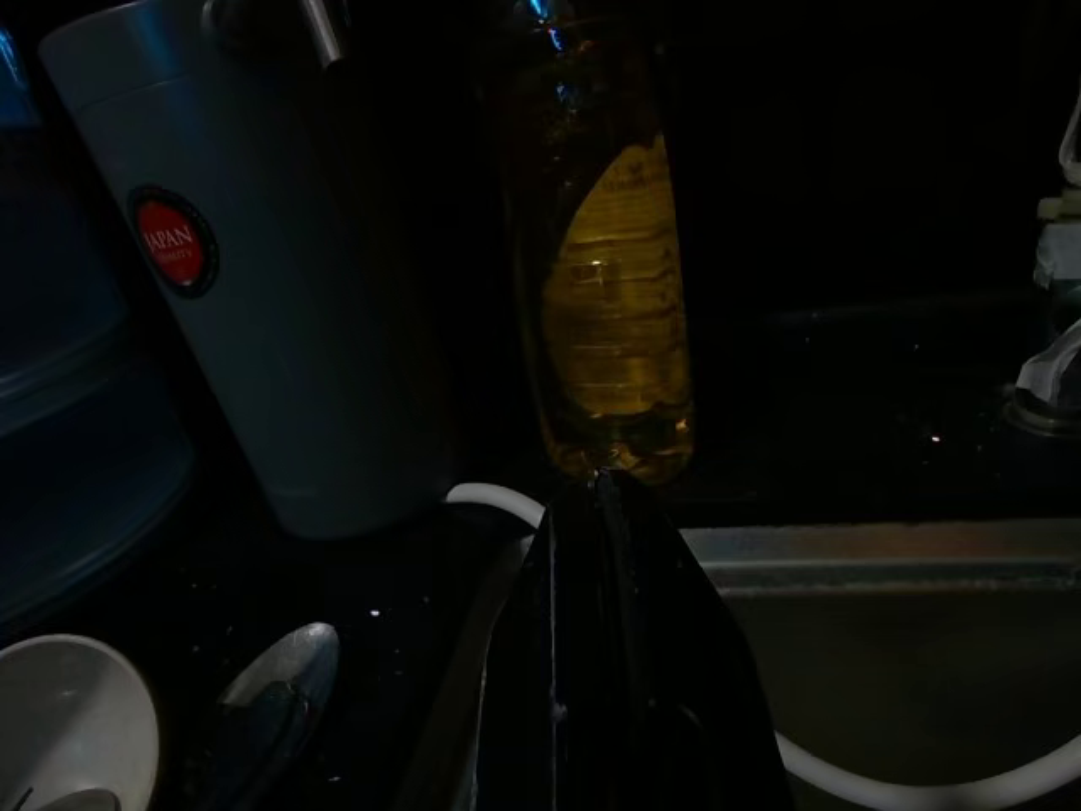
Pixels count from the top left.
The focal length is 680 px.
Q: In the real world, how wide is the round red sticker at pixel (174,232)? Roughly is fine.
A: 4 cm.
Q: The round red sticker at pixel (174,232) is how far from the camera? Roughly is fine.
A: 27 cm.
